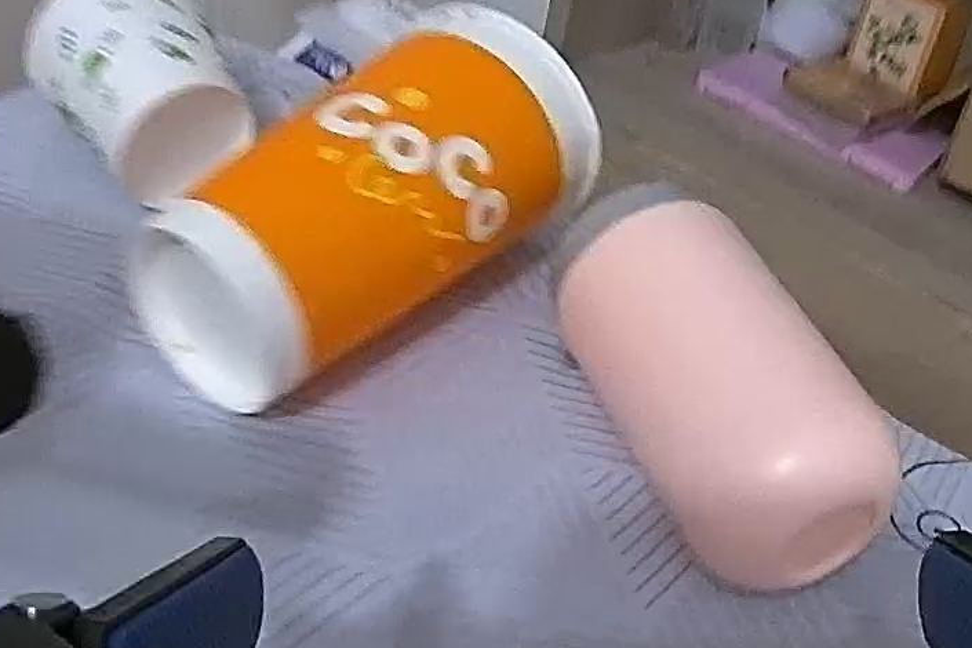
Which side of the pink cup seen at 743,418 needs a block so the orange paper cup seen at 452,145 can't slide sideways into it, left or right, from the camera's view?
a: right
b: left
b

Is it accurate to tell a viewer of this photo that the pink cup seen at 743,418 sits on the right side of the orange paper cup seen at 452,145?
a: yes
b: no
a

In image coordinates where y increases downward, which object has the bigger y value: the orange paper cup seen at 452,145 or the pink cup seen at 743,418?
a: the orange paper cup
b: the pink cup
b

